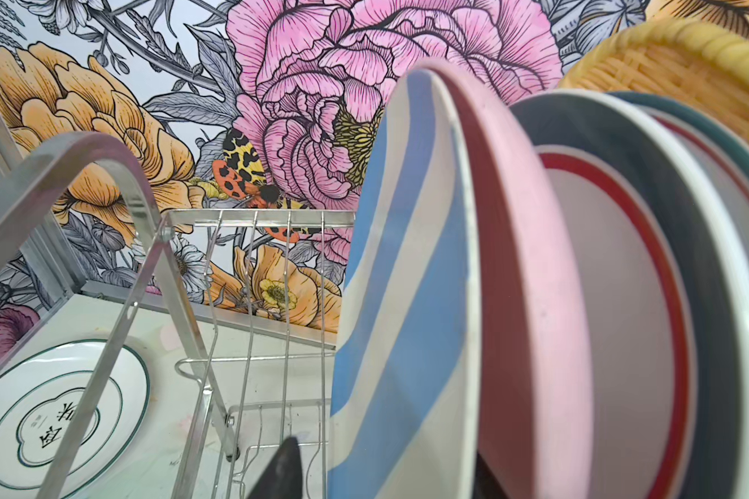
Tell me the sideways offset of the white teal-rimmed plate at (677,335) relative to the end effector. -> The lateral move that lines the hand up with the white teal-rimmed plate at (677,335) is 7.8 centimetres to the right.
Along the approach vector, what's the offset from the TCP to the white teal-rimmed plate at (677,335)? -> Moving straight along its axis, the tool tip reaches the level of the white teal-rimmed plate at (677,335) after 1.6 centimetres.
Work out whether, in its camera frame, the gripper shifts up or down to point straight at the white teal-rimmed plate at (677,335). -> For pointing at the white teal-rimmed plate at (677,335), the required shift in the wrist image is up.
